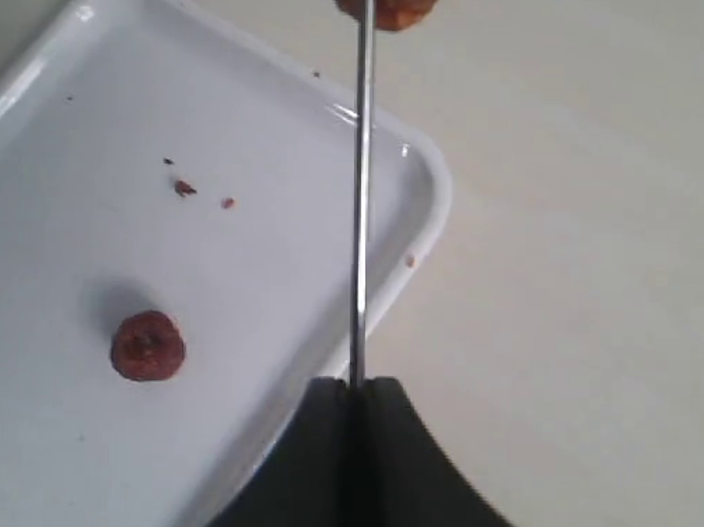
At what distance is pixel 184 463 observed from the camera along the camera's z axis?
23.5 cm

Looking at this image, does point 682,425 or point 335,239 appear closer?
point 682,425

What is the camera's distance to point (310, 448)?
0.300 ft

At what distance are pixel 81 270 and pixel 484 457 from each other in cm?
16.0

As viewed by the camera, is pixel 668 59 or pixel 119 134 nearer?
pixel 668 59

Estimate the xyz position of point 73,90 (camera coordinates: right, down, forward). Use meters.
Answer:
(-0.115, -0.072, 0.285)

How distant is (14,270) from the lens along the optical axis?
0.874ft

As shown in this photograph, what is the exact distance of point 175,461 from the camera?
0.774 feet

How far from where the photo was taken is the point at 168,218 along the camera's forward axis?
0.855ft

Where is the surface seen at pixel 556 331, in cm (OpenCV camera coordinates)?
(6.7, 2.2, 22.8)

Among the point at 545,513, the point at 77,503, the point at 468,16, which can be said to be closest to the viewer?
the point at 545,513

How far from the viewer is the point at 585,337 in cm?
22.6

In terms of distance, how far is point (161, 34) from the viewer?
11.20 inches

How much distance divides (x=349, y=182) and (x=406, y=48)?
0.060m

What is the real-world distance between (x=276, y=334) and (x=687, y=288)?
0.137 m

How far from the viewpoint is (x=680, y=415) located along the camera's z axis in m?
0.216

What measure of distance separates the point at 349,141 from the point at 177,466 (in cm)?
12.9

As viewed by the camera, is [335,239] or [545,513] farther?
[335,239]

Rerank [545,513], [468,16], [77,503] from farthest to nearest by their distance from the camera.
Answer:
[468,16] → [77,503] → [545,513]

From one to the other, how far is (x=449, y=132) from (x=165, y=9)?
0.130 m

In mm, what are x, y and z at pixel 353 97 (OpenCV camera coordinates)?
(1, -62, 255)

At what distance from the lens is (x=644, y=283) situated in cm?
22.8

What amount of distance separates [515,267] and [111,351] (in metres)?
0.139
